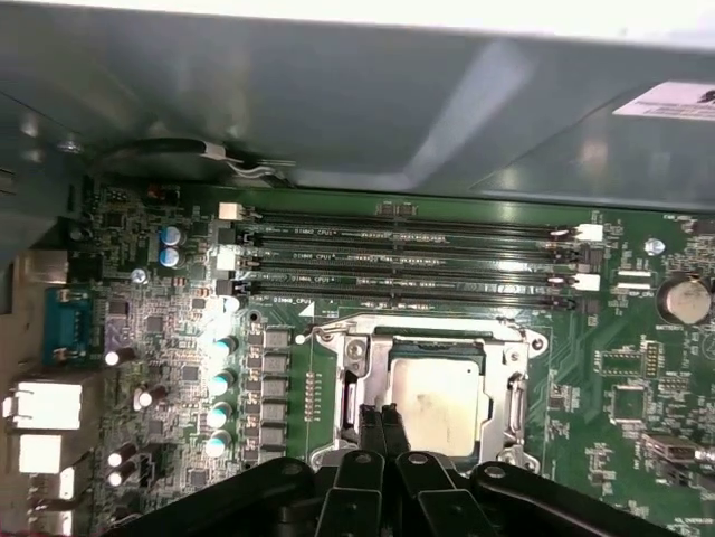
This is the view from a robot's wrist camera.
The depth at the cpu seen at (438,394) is 7.6 inches.
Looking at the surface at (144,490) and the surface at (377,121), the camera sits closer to the surface at (377,121).
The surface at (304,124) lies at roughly 5.0 inches from the camera.
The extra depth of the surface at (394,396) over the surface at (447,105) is 3.4 inches.
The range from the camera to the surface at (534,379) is 8.0 inches.
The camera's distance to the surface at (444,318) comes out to 7.8 inches.
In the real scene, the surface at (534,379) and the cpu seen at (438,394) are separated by 1.9 inches, point to point.
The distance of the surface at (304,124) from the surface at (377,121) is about 0.8 inches.
